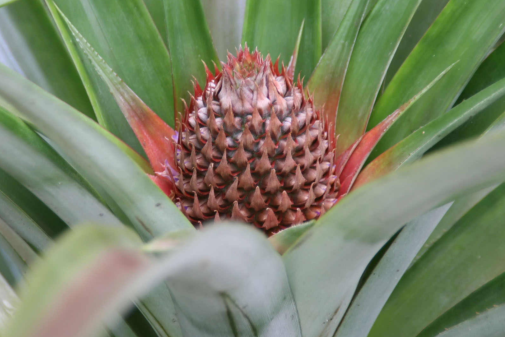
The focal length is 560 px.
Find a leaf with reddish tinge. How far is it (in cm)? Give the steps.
Location: (131, 108)
Endpoints: (56, 6), (170, 161)
Apparent size = √((170 - 56)² + (161 - 6)²) = 192 px
Physical size ≈ 10.0 cm
Distance from the camera = focal length · physical size / apparent size = 560 · 10.0 / 192 = 29.2 cm
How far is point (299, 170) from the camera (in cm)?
26.6
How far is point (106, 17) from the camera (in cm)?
31.4
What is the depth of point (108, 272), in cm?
11.9
